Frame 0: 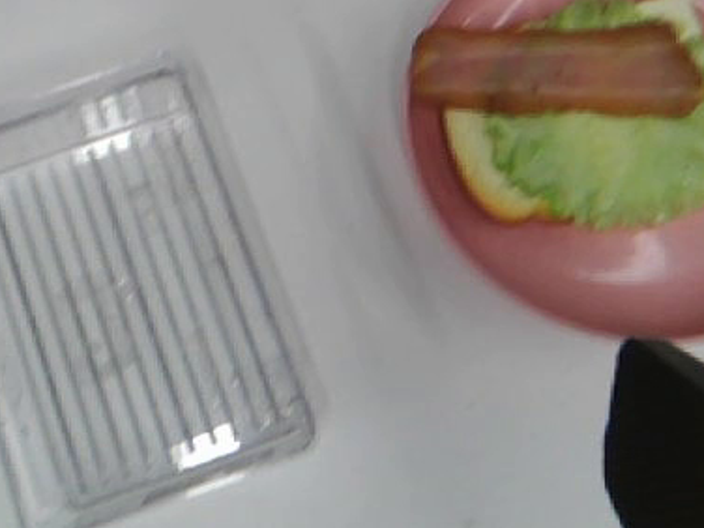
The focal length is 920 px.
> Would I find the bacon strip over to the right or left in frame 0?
Right.
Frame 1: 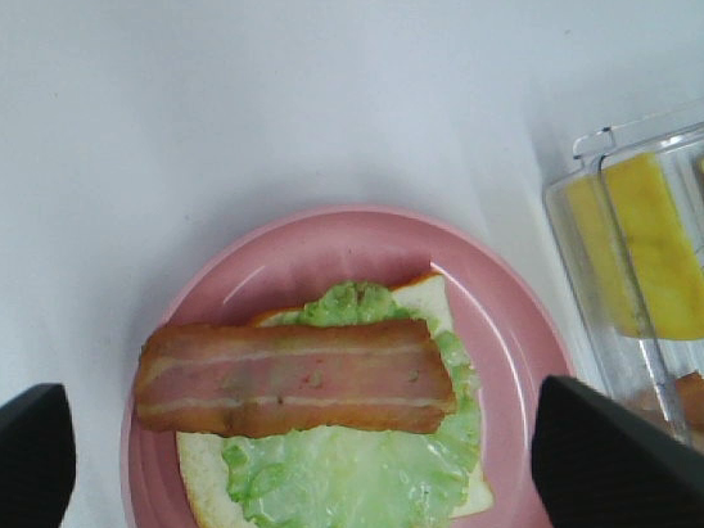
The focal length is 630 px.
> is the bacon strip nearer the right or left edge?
Left.
